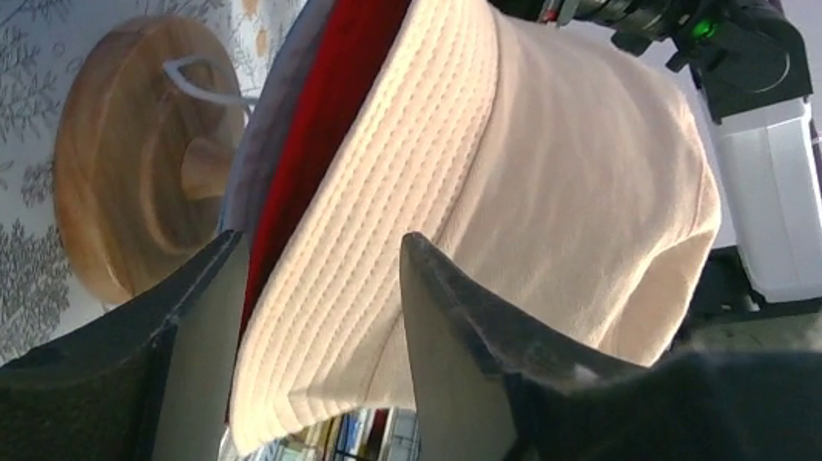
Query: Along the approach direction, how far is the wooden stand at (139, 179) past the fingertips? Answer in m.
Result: About 0.088 m.
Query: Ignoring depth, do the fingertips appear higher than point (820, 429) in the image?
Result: Yes.
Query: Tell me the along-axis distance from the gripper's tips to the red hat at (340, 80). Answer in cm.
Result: About 5.3 cm.
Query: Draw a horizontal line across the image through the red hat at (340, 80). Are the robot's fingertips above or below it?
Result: Below.
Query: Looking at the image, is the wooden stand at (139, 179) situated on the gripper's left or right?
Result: Left.
